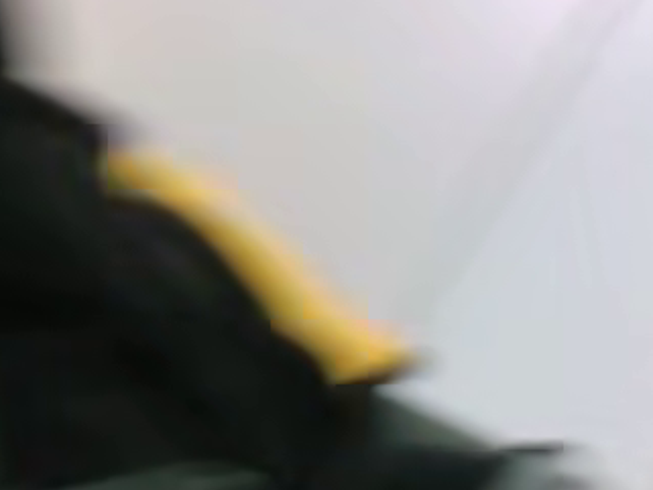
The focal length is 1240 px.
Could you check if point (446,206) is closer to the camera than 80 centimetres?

Yes

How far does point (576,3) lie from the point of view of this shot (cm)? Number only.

59.6

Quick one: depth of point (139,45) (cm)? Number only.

46.3

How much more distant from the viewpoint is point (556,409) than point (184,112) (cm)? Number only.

19.7

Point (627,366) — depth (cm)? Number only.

70.6

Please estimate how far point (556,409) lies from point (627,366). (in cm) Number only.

5.3

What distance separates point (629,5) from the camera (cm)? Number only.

61.7

